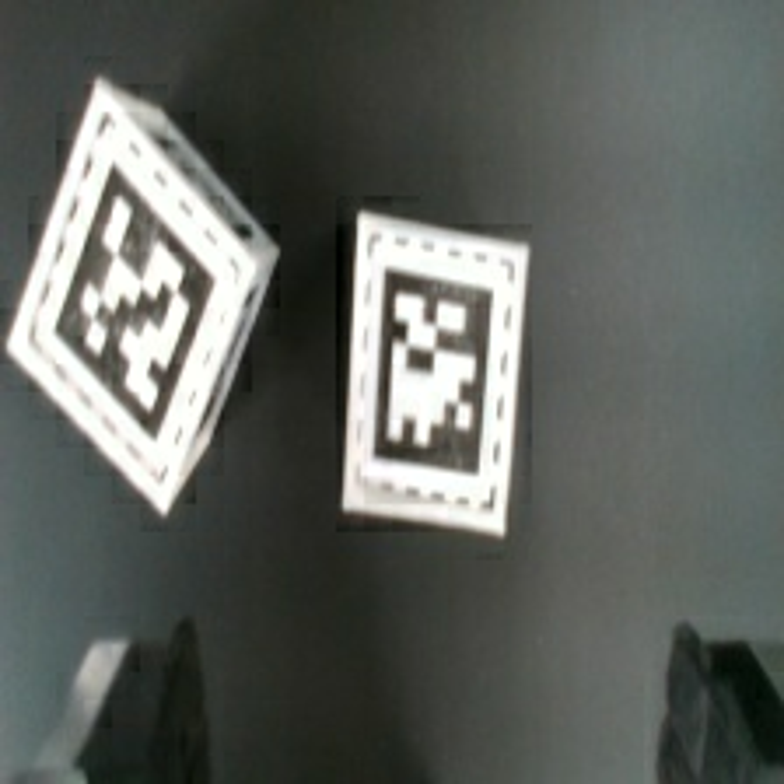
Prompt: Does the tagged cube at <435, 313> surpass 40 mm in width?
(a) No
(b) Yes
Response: (a) No

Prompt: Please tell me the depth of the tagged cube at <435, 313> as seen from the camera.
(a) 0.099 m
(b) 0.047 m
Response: (a) 0.099 m

